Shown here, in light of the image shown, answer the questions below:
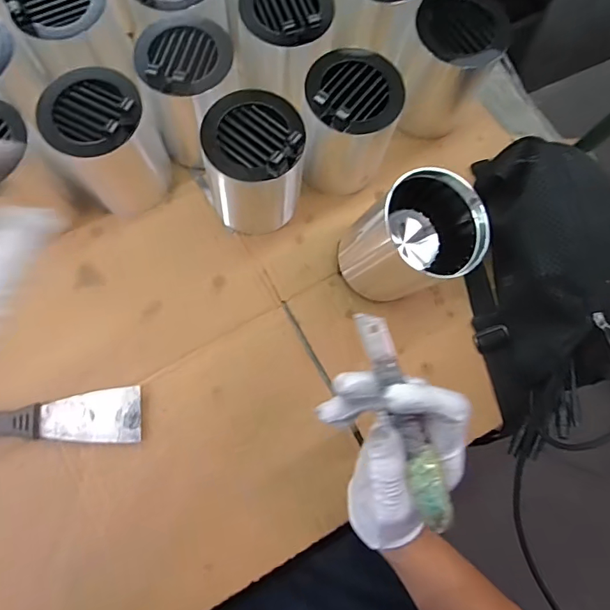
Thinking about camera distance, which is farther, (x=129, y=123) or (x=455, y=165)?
(x=455, y=165)

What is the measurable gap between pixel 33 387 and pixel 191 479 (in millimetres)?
168

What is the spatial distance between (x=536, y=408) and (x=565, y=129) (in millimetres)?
1477

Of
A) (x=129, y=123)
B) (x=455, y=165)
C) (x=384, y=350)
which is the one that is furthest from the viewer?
(x=455, y=165)

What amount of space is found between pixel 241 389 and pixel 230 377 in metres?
0.016

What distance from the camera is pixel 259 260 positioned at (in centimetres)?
45.6

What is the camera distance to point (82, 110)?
366 mm

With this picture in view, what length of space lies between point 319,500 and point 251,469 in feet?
0.223

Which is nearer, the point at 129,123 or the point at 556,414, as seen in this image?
the point at 129,123

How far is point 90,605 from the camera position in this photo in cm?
38.3

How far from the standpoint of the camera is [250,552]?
1.305ft

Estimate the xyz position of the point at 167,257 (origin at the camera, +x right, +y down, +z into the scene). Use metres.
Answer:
(-0.141, -0.048, 0.446)

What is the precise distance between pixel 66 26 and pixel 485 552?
3.210ft

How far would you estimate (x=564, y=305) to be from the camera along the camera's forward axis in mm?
395

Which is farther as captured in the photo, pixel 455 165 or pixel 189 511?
pixel 455 165

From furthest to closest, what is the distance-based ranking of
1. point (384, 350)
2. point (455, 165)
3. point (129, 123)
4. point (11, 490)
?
point (455, 165), point (11, 490), point (129, 123), point (384, 350)

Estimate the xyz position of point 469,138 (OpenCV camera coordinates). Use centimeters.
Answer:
(18.3, -18.8, 50.6)

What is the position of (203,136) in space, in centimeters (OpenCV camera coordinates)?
(-8.5, -13.9, 36.1)

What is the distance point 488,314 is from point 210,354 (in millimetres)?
278

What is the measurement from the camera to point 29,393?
39.8cm

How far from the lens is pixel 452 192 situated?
383 millimetres

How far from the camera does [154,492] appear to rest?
400 mm

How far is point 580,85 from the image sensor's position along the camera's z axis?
1425 millimetres
